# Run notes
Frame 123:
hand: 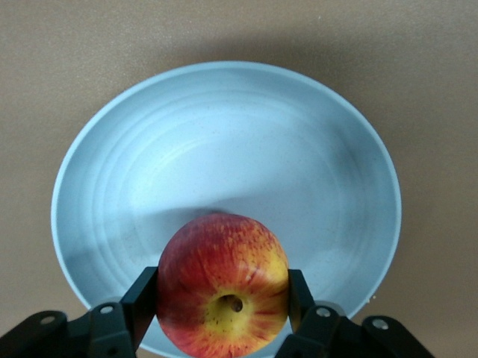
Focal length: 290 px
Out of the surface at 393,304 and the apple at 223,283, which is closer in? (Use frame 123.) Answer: the apple at 223,283
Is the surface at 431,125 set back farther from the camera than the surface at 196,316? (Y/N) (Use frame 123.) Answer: Y
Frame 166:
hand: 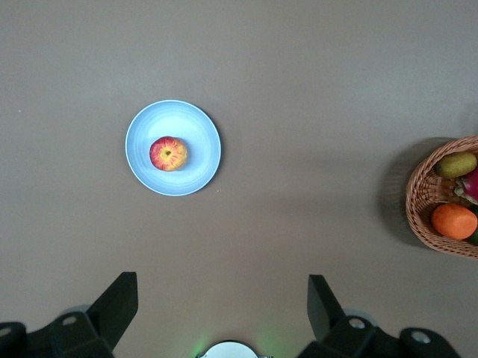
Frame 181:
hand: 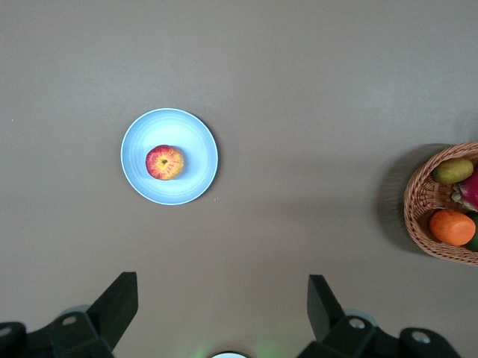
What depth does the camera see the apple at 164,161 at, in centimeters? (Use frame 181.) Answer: 55.3 cm
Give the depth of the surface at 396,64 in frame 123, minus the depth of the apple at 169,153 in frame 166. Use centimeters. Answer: -40.1 cm
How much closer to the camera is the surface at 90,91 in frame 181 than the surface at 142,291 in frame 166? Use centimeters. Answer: 10.4 cm
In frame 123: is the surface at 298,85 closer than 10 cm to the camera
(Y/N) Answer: N
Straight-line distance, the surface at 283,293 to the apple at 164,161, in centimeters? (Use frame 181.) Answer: 40.4 cm
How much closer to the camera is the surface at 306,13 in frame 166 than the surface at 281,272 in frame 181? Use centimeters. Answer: 10.0 cm
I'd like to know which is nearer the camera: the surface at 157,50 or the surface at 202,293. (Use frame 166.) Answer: the surface at 157,50
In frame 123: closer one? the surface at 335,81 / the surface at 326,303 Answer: the surface at 326,303
